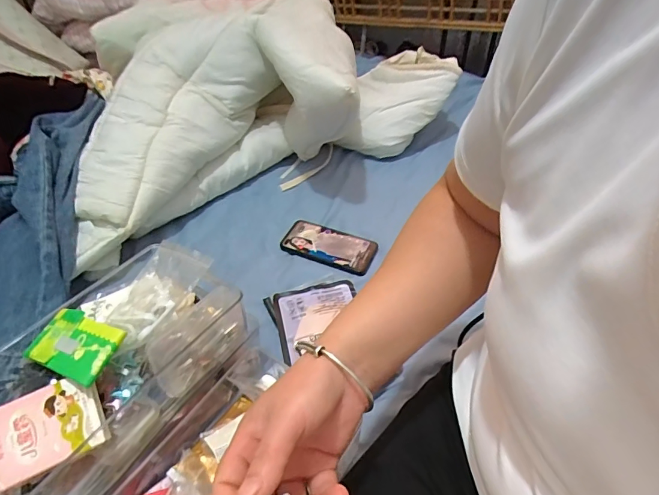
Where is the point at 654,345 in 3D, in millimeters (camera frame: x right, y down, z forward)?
(110, 33, 144)

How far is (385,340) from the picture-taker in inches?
12.44

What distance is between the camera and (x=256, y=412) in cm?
28.7

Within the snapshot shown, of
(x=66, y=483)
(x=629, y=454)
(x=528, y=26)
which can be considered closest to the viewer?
(x=629, y=454)

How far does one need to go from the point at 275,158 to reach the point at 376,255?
329 millimetres

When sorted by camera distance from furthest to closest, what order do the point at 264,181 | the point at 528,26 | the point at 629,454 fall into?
the point at 264,181, the point at 528,26, the point at 629,454

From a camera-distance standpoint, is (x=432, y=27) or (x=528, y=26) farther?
(x=432, y=27)

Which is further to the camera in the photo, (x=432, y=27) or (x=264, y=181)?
(x=432, y=27)

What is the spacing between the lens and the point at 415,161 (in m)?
0.903

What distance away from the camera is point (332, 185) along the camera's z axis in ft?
2.728

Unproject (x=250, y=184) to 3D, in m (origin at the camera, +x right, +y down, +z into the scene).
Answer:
(-0.154, -0.124, 0.827)

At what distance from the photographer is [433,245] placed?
1.139ft

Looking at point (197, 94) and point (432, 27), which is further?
point (432, 27)

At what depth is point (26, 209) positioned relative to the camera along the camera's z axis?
0.598m

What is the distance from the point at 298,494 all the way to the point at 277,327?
1.052ft

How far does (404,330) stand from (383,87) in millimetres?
759

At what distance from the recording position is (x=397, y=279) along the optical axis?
340mm

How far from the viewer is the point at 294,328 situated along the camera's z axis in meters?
0.548

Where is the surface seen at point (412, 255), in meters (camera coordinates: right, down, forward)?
(0.069, 0.006, 0.350)

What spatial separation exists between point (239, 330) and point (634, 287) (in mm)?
405

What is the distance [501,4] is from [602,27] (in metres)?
1.193

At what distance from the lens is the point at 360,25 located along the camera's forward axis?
5.665 ft

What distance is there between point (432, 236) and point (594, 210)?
0.190m
